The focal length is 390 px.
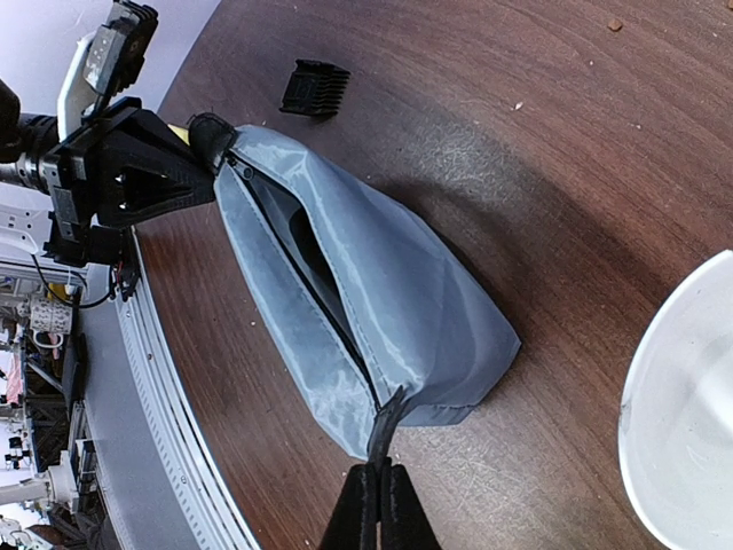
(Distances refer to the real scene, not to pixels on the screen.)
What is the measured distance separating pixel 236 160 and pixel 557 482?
0.825 ft

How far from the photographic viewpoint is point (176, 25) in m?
0.516

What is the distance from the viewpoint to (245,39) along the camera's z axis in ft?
1.384

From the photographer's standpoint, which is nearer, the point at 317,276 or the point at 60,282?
the point at 317,276

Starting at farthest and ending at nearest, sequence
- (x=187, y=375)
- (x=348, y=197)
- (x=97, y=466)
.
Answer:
(x=97, y=466), (x=187, y=375), (x=348, y=197)

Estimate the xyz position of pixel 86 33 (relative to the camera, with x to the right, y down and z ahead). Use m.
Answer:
(-0.487, -0.406, 0.449)

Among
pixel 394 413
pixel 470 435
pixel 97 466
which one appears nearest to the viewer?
pixel 394 413

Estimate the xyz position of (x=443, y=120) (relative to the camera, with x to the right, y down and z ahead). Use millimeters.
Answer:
(46, -98, 236)

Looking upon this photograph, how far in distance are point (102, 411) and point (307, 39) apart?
0.742 metres

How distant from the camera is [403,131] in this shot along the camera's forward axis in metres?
0.255

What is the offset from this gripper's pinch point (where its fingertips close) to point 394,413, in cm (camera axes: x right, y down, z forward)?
(0.5, -1.3, 1.7)

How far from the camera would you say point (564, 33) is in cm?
19.0

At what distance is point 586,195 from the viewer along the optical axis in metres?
0.179

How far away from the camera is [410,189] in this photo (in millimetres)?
246

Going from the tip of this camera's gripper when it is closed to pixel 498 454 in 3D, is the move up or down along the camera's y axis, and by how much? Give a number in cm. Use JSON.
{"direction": "down", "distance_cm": 4.5}

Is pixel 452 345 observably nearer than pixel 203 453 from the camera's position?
Yes

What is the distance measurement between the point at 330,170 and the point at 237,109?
0.956ft

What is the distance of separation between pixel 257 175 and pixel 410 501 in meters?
0.182

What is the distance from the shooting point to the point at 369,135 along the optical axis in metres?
0.272

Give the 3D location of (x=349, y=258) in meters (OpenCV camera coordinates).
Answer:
(-0.008, -0.005, 0.146)

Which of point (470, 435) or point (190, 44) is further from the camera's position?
point (190, 44)

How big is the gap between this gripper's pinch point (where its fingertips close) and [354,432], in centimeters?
4.6

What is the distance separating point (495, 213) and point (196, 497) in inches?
16.80

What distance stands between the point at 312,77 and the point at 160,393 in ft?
1.355

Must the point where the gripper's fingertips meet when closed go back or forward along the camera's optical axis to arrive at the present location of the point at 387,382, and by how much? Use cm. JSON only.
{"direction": "forward", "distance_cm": 2.9}

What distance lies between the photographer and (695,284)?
0.097 meters

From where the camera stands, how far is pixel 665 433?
11.8cm
